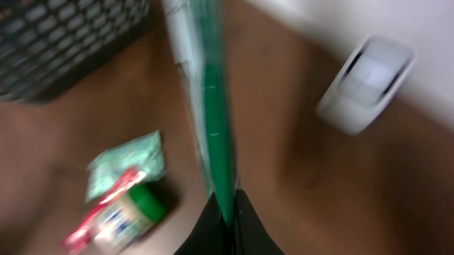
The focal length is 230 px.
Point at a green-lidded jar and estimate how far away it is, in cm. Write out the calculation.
Pixel: (136, 211)
Edges: (111, 202), (139, 236)
Span in pixels = sqrt((139 - 111)^2 + (236 - 202)^2) = 44 px
Real span ≈ 6.3 cm
Distance from the camera = focal length * real span / span in pixels = 230 * 6.3 / 44 = 32.9 cm
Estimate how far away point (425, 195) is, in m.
0.363
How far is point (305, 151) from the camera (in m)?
0.403
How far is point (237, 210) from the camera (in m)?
0.077
